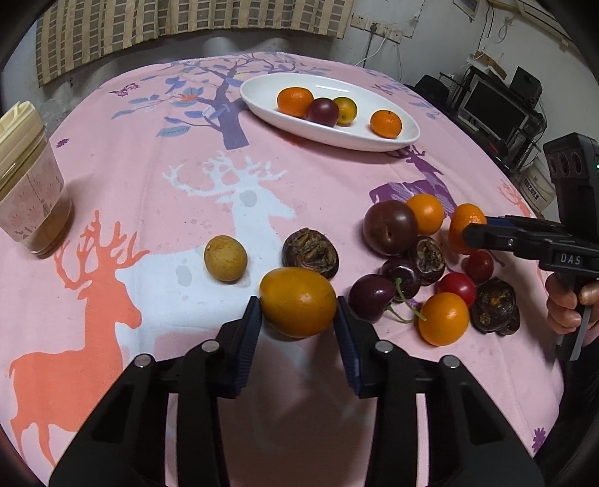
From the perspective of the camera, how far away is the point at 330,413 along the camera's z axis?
0.323 ft

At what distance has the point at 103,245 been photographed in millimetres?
123

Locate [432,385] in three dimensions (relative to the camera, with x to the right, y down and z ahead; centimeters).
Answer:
(4.9, 5.0, 6.1)

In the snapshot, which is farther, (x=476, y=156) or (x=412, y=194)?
(x=476, y=156)

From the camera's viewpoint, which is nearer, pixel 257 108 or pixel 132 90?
pixel 257 108

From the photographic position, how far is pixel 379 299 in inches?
4.67

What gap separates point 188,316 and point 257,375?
1.98 inches

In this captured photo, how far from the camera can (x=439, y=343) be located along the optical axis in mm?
116

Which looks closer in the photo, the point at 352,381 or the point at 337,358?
the point at 352,381

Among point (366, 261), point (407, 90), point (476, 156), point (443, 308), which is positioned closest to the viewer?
point (443, 308)

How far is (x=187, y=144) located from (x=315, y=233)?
0.551ft

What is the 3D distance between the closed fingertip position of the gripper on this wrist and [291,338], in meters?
0.019

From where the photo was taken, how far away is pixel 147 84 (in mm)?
299

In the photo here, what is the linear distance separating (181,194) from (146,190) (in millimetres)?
36

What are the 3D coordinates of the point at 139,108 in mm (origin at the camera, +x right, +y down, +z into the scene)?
(-241, -212, 243)

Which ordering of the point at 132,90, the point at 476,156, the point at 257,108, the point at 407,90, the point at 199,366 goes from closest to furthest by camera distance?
the point at 199,366
the point at 257,108
the point at 132,90
the point at 476,156
the point at 407,90

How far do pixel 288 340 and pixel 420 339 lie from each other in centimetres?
8.9

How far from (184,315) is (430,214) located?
7.40 inches

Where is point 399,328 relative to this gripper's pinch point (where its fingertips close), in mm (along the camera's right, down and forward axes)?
(67, 18, 1)

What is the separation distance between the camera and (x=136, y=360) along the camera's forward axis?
61mm

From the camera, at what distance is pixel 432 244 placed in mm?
154

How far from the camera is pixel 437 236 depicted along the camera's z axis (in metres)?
0.190

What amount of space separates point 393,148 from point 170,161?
0.230 metres

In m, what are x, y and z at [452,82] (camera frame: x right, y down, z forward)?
(0.982, -1.029, 0.914)

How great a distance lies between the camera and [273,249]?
15.2 centimetres

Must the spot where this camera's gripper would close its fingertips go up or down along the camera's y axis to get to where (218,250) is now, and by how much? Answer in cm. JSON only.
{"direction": "up", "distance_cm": 3.3}

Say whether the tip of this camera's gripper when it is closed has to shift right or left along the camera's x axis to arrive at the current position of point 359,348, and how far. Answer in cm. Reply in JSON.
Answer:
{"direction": "right", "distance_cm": 2.4}
